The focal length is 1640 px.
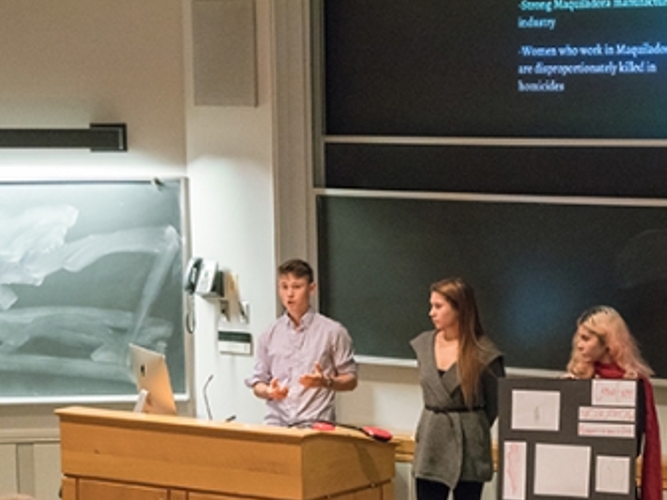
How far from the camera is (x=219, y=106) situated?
26.4ft

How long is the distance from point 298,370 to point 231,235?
4.35 feet

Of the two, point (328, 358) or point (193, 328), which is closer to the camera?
point (328, 358)

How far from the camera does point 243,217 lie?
26.3 feet

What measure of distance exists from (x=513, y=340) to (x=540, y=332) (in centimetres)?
15

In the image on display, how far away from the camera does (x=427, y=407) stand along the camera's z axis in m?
6.67

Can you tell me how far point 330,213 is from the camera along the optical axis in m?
7.92

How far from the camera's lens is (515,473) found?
635 centimetres

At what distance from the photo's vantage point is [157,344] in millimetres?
8488

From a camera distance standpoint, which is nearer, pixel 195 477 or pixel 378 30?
pixel 195 477

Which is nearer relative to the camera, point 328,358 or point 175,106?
point 328,358

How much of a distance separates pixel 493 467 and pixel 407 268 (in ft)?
4.19

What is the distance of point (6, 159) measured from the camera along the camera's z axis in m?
8.54

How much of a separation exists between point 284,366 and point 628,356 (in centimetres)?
151

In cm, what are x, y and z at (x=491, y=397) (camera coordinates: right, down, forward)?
(63, 59, 656)

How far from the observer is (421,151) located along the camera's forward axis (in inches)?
302

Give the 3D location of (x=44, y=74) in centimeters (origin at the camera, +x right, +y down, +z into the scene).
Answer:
(-146, -89, 852)

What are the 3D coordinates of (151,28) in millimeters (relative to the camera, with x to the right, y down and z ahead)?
(-913, -1117, 8421)

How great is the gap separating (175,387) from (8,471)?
37.1 inches

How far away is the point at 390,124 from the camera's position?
25.5 feet

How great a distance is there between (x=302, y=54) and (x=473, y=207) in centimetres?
116
